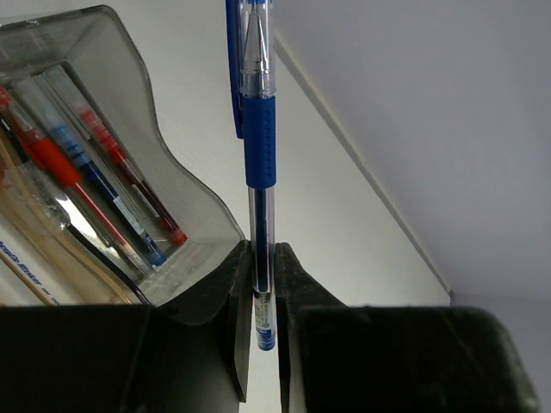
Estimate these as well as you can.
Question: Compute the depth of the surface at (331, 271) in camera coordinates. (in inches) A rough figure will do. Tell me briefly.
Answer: The surface at (331, 271) has a depth from the camera of 17 inches.

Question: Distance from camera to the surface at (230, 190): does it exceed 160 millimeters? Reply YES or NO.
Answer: YES

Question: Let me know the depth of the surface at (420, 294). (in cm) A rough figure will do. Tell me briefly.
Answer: From the lens, the surface at (420, 294) is about 66 centimeters away.

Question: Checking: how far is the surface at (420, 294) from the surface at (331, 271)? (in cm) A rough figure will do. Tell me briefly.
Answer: The real-world distance between the surface at (420, 294) and the surface at (331, 271) is approximately 33 centimeters.

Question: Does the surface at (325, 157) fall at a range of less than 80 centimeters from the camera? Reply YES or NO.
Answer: YES

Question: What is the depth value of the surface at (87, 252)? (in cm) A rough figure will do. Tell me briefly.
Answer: The range from the camera to the surface at (87, 252) is 17 centimeters.

